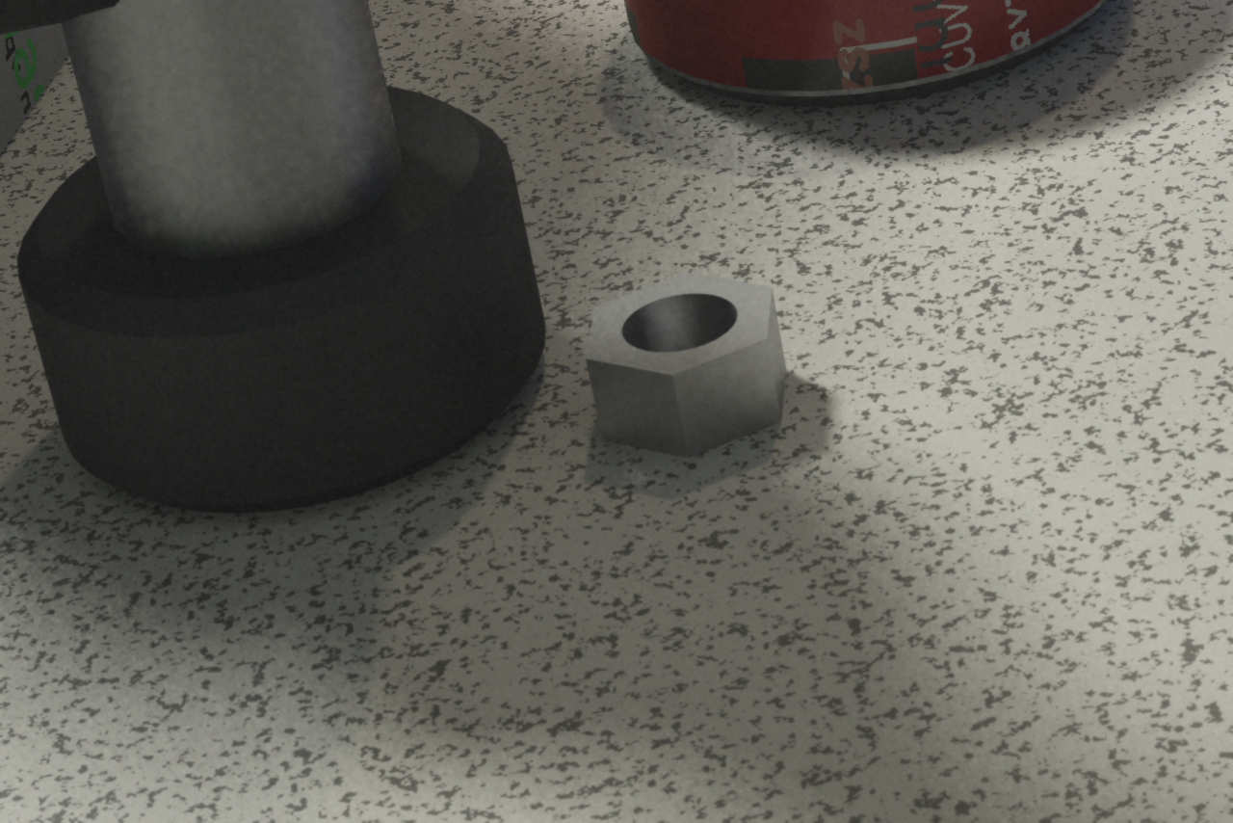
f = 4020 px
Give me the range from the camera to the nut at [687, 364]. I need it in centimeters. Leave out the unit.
55.5
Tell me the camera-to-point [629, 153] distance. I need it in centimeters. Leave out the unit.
64.6
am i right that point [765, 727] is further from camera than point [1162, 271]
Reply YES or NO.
NO
